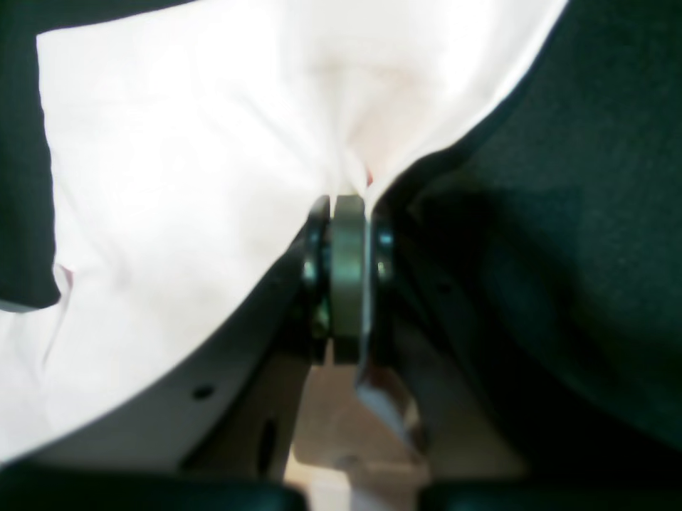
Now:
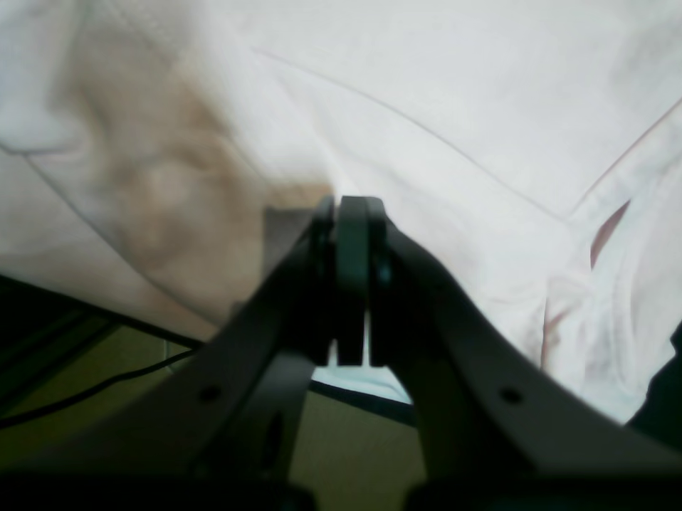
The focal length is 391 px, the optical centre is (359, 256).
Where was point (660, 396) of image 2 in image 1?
out of view
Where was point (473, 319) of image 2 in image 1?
on the gripper
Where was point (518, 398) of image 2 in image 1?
on the gripper
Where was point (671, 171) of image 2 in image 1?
out of view
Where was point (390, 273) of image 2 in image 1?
on the gripper
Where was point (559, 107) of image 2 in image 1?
out of view
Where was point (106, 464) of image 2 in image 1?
on the gripper
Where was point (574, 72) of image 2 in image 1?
out of view
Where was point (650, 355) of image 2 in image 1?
out of view
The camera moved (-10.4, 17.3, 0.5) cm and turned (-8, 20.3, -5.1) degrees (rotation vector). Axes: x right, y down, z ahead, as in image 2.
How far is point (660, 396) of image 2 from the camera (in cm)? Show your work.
Match in image 1: out of view, so can't triangulate
Depth ≈ 18.8 cm
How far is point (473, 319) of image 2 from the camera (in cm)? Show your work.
Match in image 1: it moves with the camera, so can't triangulate
Depth ≈ 7.4 cm
